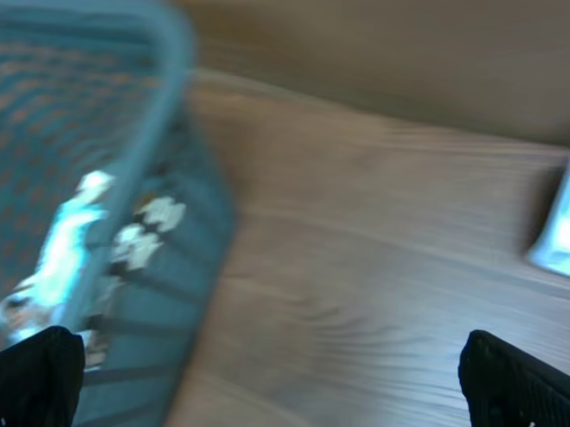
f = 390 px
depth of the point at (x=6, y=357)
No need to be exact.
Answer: 7 cm
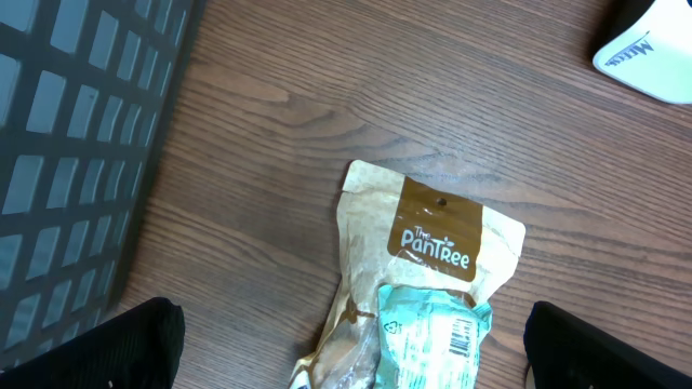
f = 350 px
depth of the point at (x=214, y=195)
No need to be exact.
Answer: 29 cm
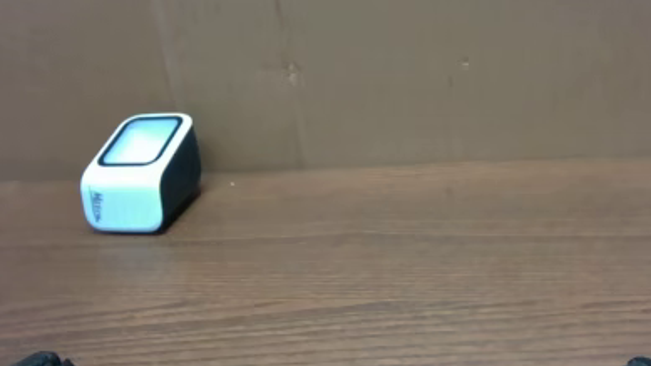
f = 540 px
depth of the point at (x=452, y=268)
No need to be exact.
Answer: 44 cm
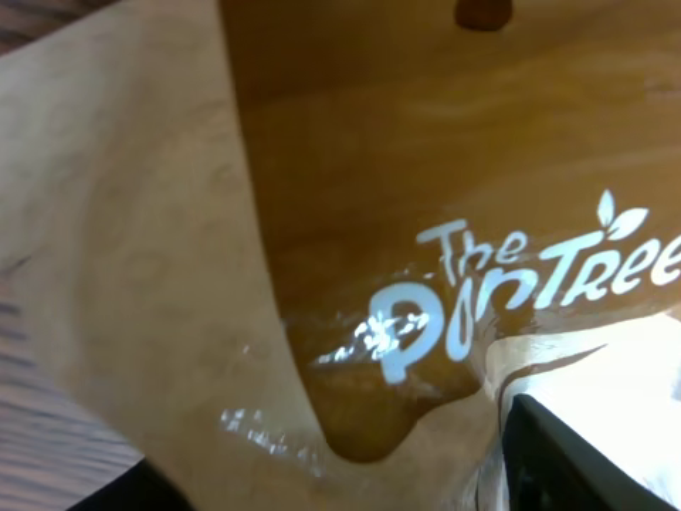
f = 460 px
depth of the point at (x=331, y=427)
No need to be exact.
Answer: 10 cm
